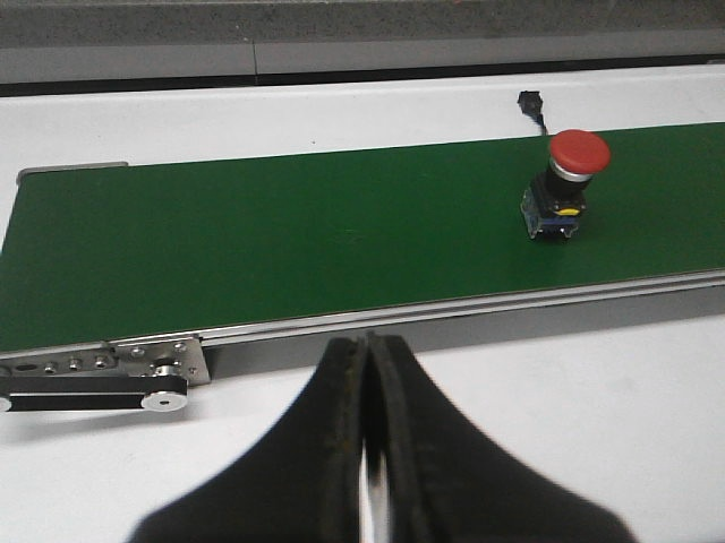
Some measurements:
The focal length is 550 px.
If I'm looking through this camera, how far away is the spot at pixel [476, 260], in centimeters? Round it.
39 centimeters
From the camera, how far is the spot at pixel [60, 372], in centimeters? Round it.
34 centimeters
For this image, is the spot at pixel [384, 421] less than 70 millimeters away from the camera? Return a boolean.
false
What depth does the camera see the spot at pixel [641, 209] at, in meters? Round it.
0.42 meters
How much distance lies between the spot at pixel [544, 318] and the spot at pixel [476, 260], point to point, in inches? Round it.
4 inches
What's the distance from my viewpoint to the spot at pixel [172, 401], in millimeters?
349 millimeters
